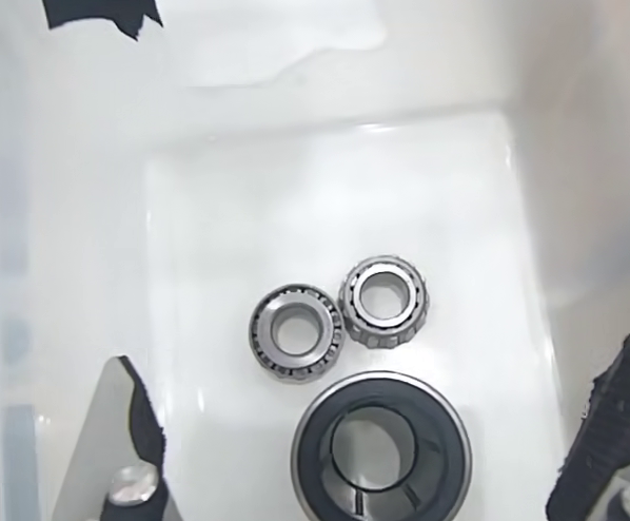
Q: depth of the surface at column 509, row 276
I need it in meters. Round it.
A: 0.21 m
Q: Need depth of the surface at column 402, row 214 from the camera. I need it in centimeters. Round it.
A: 22 cm
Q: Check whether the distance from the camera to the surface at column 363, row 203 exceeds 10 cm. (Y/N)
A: Y
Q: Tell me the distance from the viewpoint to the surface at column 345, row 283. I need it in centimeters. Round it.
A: 20 cm
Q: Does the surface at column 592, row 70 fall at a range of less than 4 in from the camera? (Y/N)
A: N
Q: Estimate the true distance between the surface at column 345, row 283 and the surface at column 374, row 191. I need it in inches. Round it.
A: 2 in
